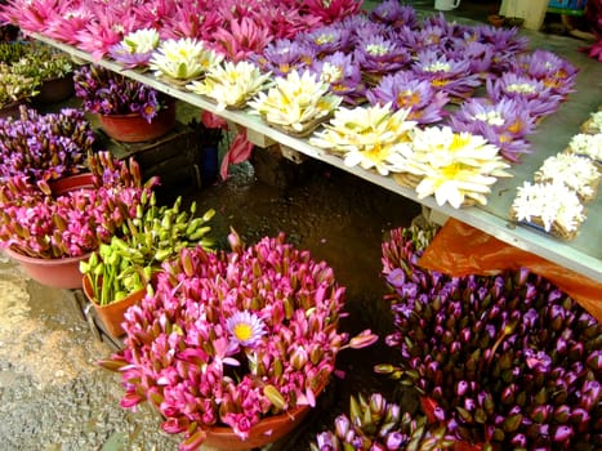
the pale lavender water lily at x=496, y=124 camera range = 1327 millimetres
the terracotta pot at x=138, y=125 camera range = 2275 millimetres
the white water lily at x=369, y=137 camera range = 1293 millimetres
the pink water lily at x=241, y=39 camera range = 1708 millimetres
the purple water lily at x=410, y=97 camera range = 1412 millimetres
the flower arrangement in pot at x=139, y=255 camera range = 1737 millimetres
